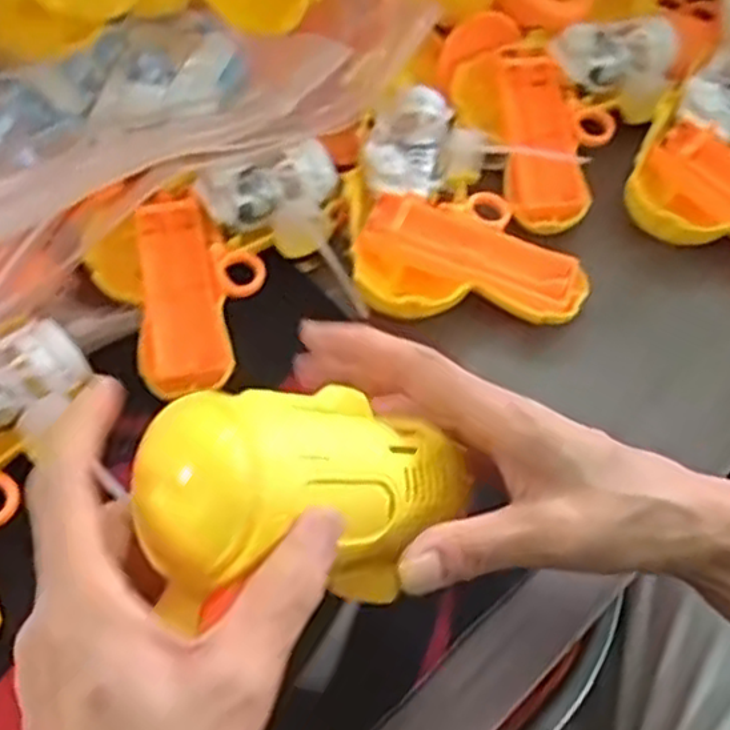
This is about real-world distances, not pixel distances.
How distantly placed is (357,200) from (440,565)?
23.8 centimetres

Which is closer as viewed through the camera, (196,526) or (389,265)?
(196,526)

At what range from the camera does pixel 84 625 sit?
0.23 meters

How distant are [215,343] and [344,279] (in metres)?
0.07

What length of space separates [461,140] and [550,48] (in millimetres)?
87

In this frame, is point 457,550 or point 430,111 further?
point 430,111

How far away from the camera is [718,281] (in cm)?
47.4

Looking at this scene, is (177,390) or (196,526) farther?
(177,390)

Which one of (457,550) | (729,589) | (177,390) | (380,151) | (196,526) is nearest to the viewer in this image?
(196,526)

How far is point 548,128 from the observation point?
1.675ft

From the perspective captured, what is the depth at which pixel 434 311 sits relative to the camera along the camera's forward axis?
1.455 feet

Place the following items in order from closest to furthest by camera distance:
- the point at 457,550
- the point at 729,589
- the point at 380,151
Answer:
the point at 457,550 → the point at 729,589 → the point at 380,151

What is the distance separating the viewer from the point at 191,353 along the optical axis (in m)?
0.42

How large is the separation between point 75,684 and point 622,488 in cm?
18.6

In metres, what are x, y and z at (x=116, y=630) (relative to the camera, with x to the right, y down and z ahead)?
(-0.066, 0.071, 0.229)

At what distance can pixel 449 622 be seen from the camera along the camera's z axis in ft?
1.21

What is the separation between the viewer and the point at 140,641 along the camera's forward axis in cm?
23.0

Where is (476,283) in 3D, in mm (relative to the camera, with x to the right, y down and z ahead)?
(57, -42, 450)

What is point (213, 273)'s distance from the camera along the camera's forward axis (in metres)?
0.45

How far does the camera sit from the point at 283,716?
0.40m

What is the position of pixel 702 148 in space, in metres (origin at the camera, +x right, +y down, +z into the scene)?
(0.186, -0.119, 0.490)

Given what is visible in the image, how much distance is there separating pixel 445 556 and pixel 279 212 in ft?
0.79

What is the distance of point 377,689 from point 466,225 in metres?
0.24
